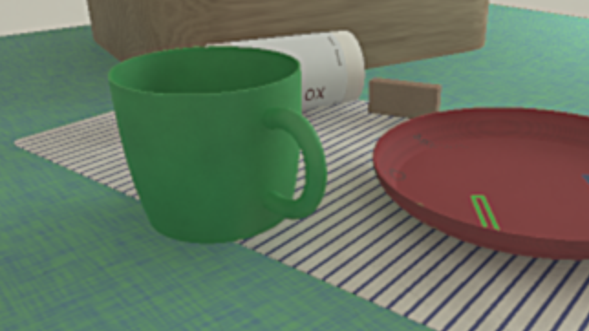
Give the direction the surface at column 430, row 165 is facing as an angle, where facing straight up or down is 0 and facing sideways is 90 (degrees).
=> 0°.
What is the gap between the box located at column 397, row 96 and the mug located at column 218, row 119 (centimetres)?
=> 13.6 centimetres.
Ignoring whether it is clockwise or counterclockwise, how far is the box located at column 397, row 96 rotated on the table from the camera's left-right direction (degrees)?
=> 27°.
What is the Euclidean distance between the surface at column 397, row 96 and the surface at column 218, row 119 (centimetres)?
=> 22.1 centimetres.
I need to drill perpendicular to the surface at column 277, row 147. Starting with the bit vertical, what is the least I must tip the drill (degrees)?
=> 86°.
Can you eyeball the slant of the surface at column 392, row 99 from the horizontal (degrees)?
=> 90°.
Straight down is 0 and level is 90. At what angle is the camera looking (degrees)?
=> 66°.
